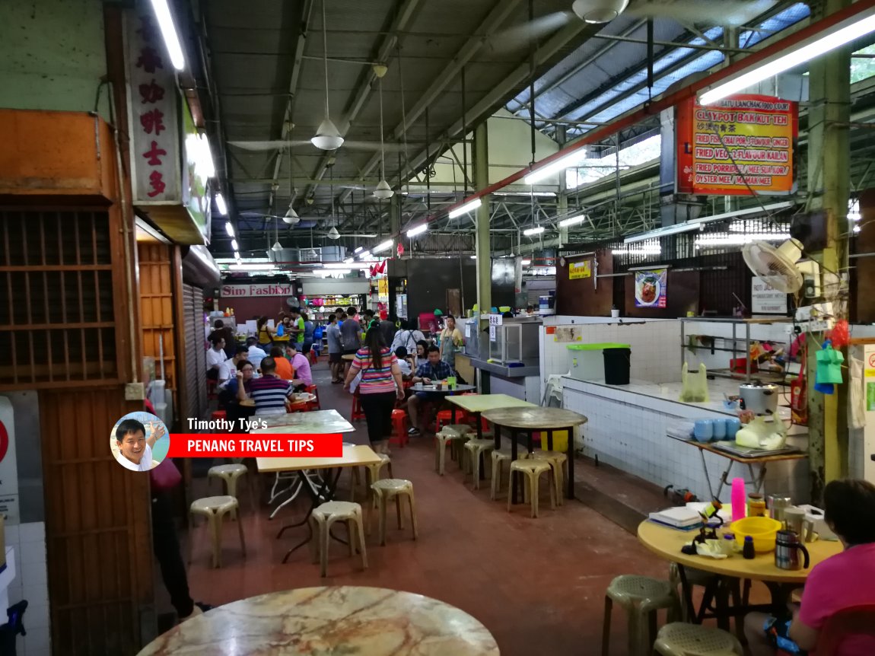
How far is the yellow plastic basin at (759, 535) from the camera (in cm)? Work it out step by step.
Endpoints: (729, 526), (782, 526)
True size ≈ 26.7 cm
Size in pixels = 782 - 729 = 53 px
Focal length ≈ 600 px
Distance from the camera = focal length * true size / size in pixels = 600 * 26.7 / 53 = 302.3 cm
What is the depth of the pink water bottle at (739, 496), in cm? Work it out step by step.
Endpoints: (737, 477), (738, 519)
True size ≈ 23.9 cm
Size in pixels = sqrt((738 - 737)^2 + (519 - 477)^2) = 42 px
Distance from the camera = focal length * true size / size in pixels = 600 * 23.9 / 42 = 341.4 cm
